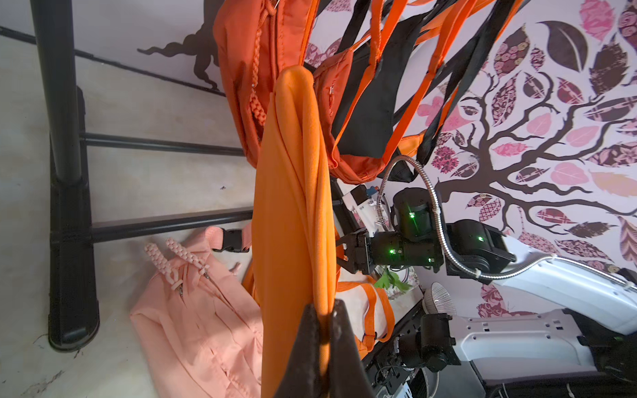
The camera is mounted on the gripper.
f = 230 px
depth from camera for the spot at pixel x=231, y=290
36.1 centimetres
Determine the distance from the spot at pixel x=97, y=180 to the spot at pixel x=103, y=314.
19.1 centimetres
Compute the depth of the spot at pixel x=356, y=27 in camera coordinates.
36.8 centimetres
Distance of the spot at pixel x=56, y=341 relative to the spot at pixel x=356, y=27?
54.3 centimetres
